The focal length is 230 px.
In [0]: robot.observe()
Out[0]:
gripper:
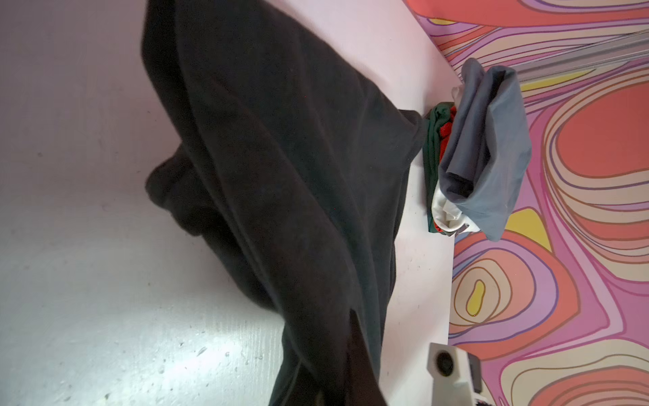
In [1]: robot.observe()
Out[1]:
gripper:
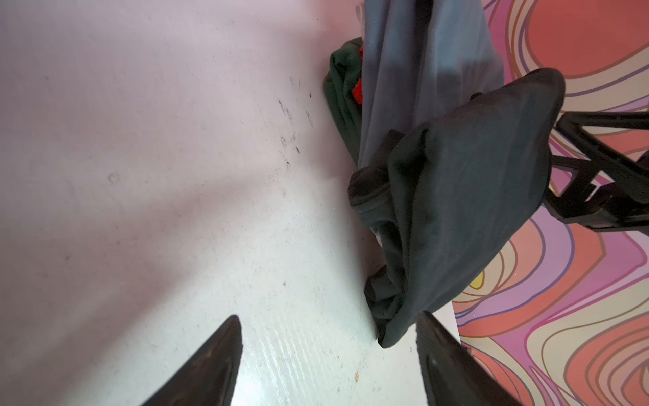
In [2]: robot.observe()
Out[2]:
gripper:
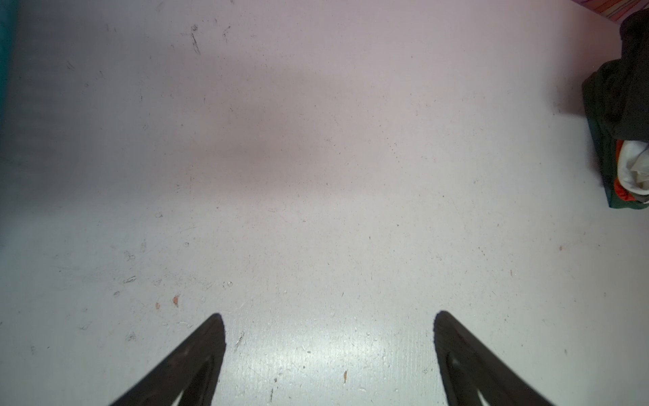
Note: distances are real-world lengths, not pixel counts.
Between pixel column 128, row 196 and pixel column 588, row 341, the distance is 0.60 meters.
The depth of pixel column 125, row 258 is 0.17 meters.
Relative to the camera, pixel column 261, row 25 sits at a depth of 0.21 meters.
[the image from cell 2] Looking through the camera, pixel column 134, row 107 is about 0.18 meters away.
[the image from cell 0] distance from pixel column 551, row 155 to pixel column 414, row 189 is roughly 0.38 meters
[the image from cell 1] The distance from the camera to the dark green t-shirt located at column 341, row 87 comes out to 0.21 meters.
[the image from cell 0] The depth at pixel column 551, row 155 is 0.50 meters.
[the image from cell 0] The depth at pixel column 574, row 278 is 0.47 meters.
